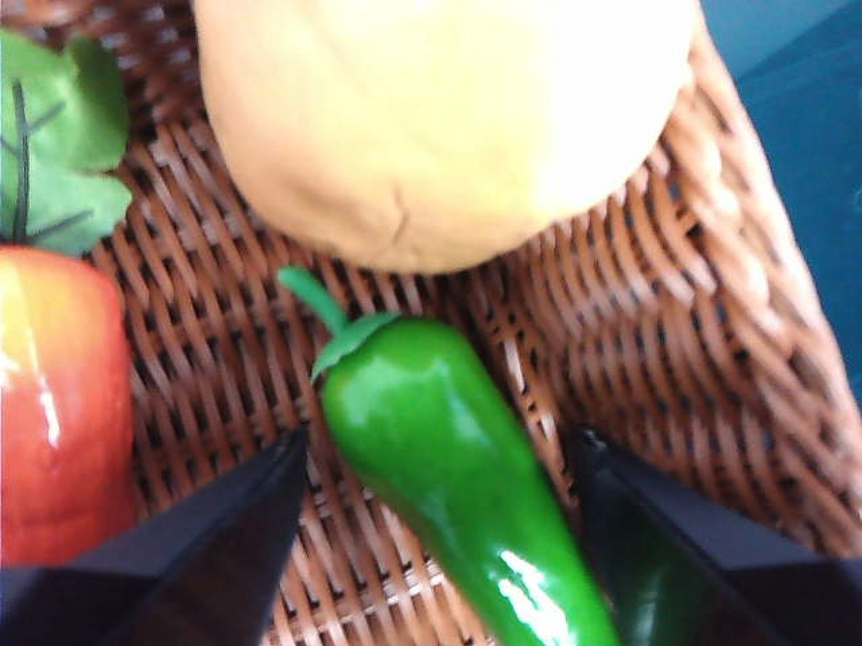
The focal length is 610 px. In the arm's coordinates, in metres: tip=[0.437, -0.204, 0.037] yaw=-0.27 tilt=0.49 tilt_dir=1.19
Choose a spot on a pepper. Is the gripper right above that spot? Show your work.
Pepper: at (451, 477)
Where the gripper would land: (440, 447)
Offset right in the image ≈ 0.001 m
Offset up in the image ≈ -0.004 m
Image right, in the arm's axes = (cos(yaw), sin(yaw)) = (cos(-0.27), sin(-0.27)) = (0.964, -0.267)
Image up, in the arm's axes = (-sin(yaw), cos(yaw)) = (0.267, 0.964)
Move = offset right × image right + offset up × image up = 0.001 × (0.964, -0.267) + (-0.004) × (0.267, 0.964) = (0.000, -0.004) m
Target = tip + move = (0.437, -0.204) + (0.000, -0.004) = (0.437, -0.208) m
Distance to move = √(0.000² + (-0.004)²) = 0.004 m
Lined up (within 0.02 m)? 0.004 < 0.02, so yes
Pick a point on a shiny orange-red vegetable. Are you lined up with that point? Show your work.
Shiny orange-red vegetable: at (54, 405)
Where the gripper would land: (440, 447)
Offset right in the image ≈ -0.068 m
Offset up in the image ≈ 0.010 m
Image right, in the arm's axes = (cos(yaw), sin(yaw)) = (cos(-0.27), sin(-0.27)) = (0.964, -0.267)
Image up, in the arm's axes = (-sin(yaw), cos(yaw)) = (0.267, 0.964)
Move = offset right × image right + offset up × image up = -0.068 × (0.964, -0.267) + 0.010 × (0.267, 0.964) = (-0.063, 0.028) m
Target = tip + move = (0.437, -0.204) + (-0.063, 0.028) = (0.374, -0.176) m
Distance to move = √((-0.063)² + 0.028²) = 0.069 m
Lined up (within 0.02 m)? 0.069 ≥ 0.02, so no
